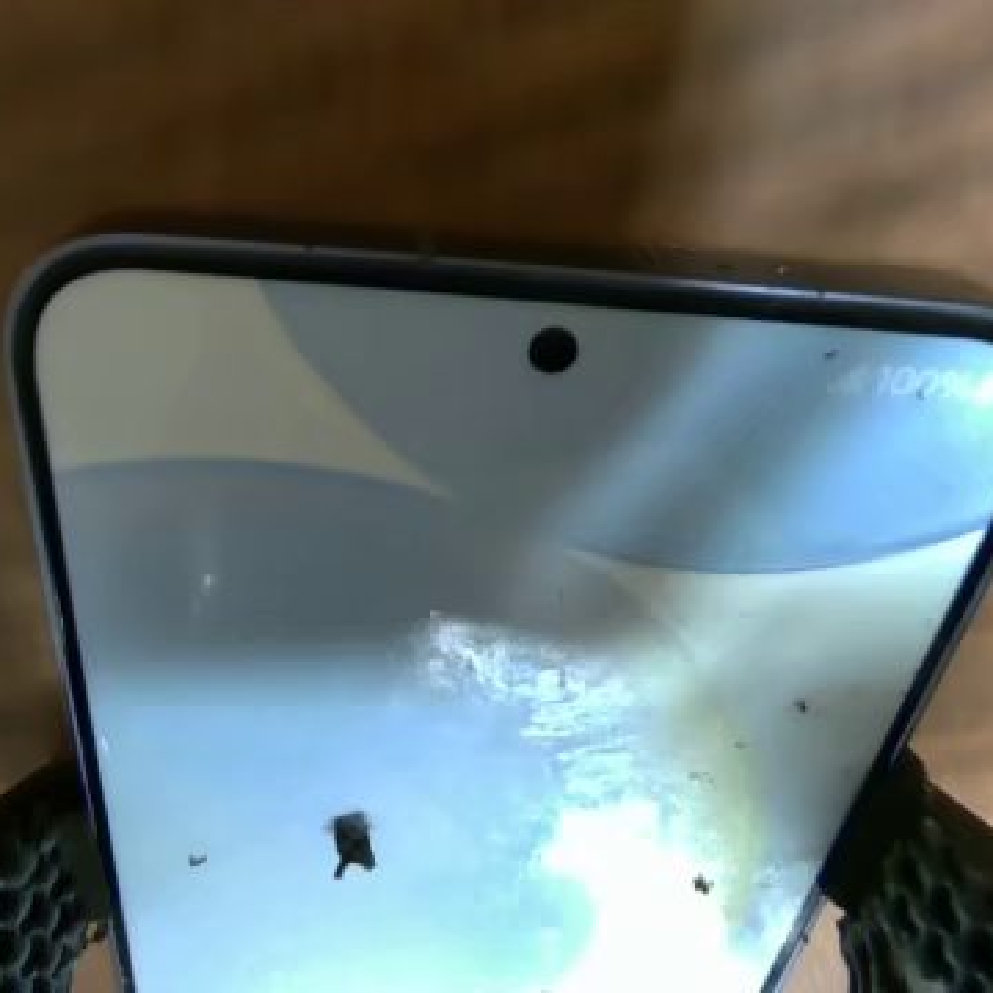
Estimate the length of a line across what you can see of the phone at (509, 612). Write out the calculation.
Real span ≈ 7.3 cm
Endpoints: (53, 612), (969, 612)
Span in the image = 969 - 53 = 916 px
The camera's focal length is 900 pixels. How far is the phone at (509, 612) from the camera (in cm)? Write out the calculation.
Depth = focal length · real span / span in the image = 900 · 7.3 / 916 = 7.2 cm
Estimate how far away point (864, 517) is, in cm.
6.6
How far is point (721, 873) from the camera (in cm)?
8.5
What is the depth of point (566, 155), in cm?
6.0
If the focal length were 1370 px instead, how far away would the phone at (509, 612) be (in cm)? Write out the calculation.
Depth = focal length · real span / span in the image = 1370 · 7.3 / 916 = 10.9 cm
